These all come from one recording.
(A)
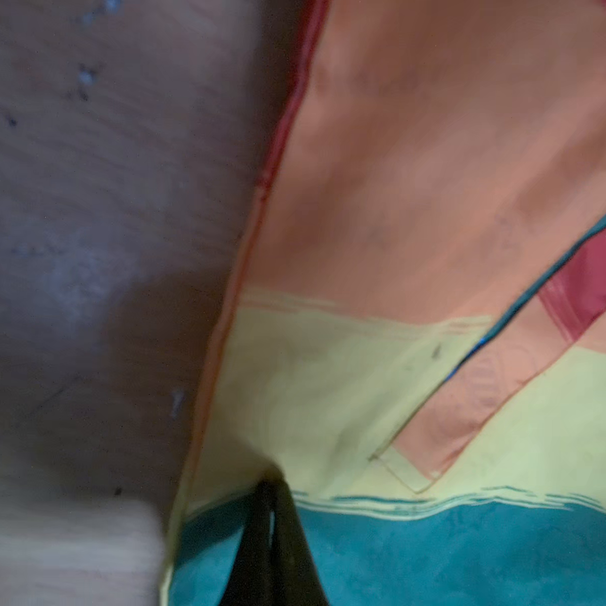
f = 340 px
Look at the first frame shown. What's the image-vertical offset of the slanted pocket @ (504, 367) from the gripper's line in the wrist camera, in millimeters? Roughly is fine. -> 32 mm up
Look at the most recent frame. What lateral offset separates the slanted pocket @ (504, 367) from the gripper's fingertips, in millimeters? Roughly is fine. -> 67 mm right
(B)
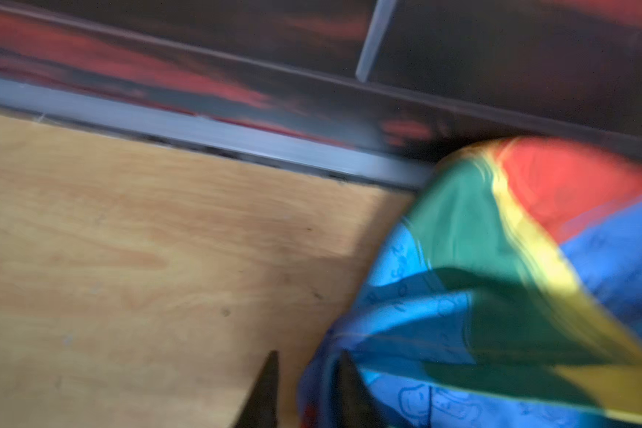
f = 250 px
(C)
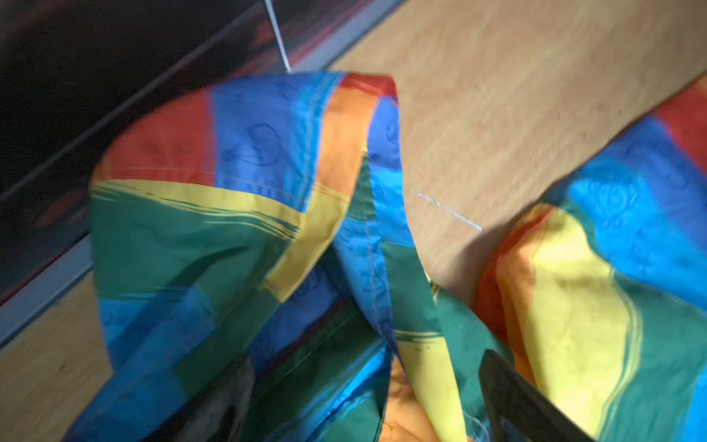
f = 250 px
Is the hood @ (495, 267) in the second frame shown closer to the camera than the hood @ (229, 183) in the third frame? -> No
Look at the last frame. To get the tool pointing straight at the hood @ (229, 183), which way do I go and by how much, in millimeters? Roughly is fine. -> 63 mm left, 48 mm up
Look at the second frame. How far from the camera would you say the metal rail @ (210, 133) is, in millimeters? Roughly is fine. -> About 164 mm
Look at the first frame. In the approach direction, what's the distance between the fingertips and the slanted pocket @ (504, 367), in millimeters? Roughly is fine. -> About 13 mm
